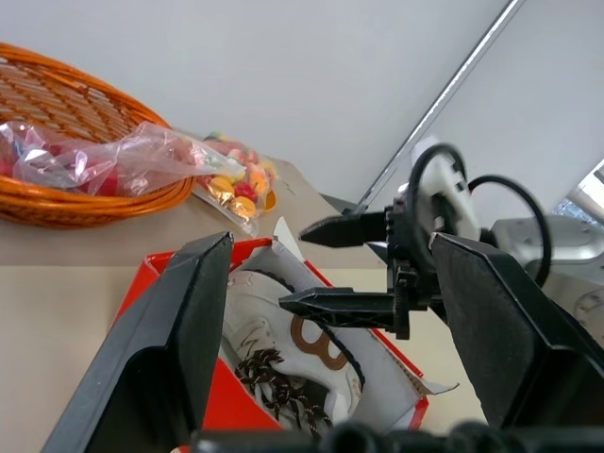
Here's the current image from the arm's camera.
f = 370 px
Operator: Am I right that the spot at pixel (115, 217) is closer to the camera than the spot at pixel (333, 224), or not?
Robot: No.
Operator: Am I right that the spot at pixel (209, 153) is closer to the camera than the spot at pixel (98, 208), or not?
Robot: No.
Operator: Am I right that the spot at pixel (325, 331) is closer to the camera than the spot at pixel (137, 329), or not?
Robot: No.
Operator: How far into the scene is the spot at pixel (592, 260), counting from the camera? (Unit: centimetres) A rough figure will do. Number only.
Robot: 21
